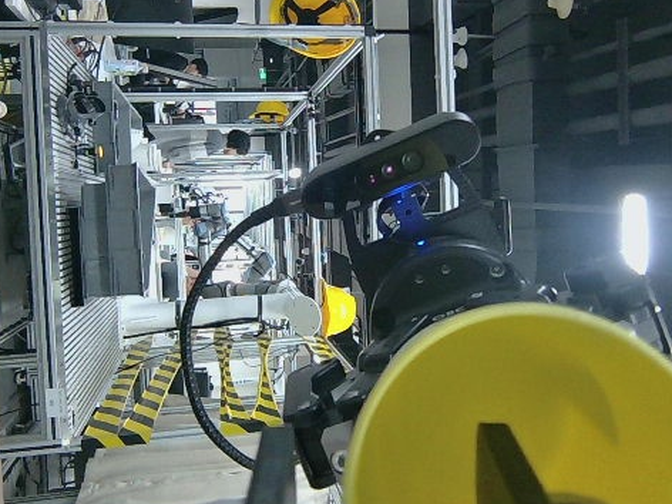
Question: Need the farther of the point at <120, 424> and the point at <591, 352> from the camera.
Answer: The point at <120, 424>.

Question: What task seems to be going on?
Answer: Handling a round yellow object

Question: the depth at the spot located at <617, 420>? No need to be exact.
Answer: About 18 cm.

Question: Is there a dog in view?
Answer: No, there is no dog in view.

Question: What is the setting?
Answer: A robotics lab or workshop

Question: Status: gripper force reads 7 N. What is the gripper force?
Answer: The gripper force is 7 N.

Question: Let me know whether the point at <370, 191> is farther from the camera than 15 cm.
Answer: Yep.

